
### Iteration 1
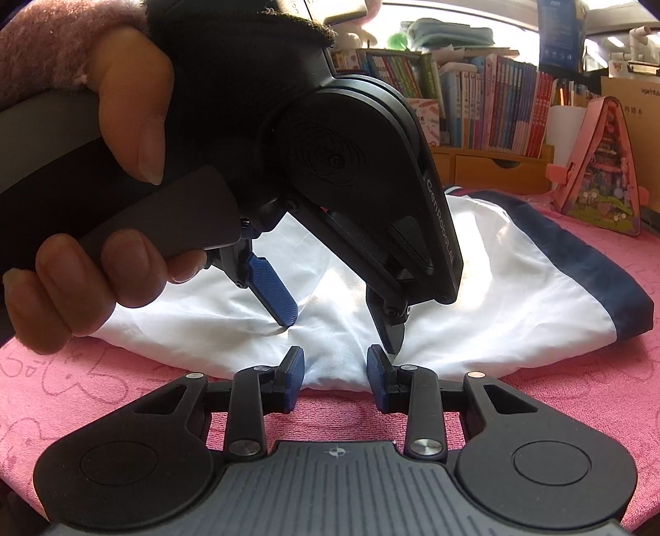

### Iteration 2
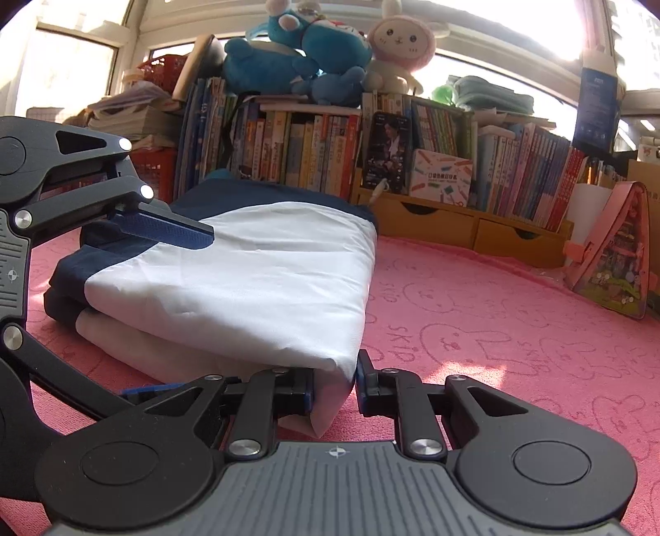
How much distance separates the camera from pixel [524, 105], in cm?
54 cm.
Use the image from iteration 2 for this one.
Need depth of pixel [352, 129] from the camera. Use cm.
52 cm.
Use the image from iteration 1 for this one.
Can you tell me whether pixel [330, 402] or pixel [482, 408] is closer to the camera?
Pixel [482, 408].
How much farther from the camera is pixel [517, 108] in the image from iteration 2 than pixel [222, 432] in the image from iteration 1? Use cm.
41 cm.
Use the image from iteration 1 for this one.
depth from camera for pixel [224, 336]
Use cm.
17 cm.
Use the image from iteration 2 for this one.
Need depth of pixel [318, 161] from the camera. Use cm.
57 cm.
